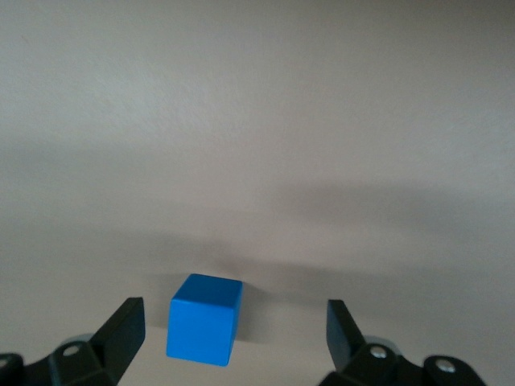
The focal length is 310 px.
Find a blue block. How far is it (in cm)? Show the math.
Pixel: (203, 318)
Edge pixels: (196, 362), (210, 275)
Apparent size = sqrt((210 - 196)^2 + (362 - 275)^2) = 88 px
Actual size: about 6.6 cm
Distance = focal length * actual size / apparent size = 310 * 6.6 / 88 = 23.2 cm
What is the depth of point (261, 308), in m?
0.27
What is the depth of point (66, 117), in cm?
25.9
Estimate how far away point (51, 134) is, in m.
0.26
